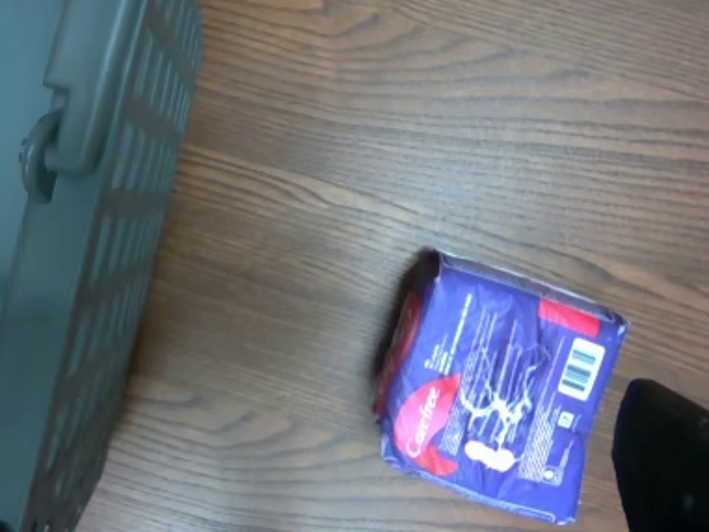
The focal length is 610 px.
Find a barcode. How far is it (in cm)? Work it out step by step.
Location: (587, 354)
Edge pixels: (572, 397), (590, 343)
Apparent size = √((590 - 572)² + (397 - 343)²) = 57 px
Real size ≈ 3.3 cm
Depth = focal length · real size / apparent size = 610 · 3.3 / 57 = 35.3 cm
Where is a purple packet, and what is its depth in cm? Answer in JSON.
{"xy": [507, 345], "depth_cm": 34.7}
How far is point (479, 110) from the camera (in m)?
0.410
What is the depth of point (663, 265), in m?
0.403
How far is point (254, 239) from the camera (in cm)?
41.2
